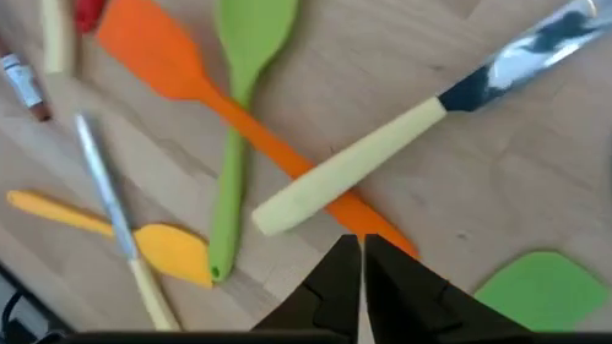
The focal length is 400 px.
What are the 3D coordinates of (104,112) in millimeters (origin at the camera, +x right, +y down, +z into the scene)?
(-134, -40, 271)

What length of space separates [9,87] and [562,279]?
38.3 cm

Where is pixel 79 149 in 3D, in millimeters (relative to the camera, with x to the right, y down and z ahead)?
(-164, -16, 293)

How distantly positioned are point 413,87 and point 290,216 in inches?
3.30

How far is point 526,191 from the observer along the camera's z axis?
0.561ft

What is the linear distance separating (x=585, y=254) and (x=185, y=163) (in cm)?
21.7

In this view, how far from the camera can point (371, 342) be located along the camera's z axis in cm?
22.6

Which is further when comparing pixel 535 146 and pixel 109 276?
pixel 109 276

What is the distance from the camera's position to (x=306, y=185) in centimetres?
18.8

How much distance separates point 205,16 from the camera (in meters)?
0.22

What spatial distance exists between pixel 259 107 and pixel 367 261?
145mm

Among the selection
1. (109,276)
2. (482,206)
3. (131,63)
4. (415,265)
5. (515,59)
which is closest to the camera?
(415,265)

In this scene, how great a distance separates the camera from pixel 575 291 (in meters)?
0.17

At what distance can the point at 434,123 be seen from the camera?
181mm

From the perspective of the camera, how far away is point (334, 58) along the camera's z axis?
0.19 m

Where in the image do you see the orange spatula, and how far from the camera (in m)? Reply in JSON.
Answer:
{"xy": [190, 64], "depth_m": 0.203}

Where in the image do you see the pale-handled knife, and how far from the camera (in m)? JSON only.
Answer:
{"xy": [440, 105], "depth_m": 0.167}

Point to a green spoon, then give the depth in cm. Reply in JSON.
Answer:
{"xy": [247, 70], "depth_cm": 20.2}

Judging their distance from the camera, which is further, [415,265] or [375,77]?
[375,77]

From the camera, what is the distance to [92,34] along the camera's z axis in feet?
0.84
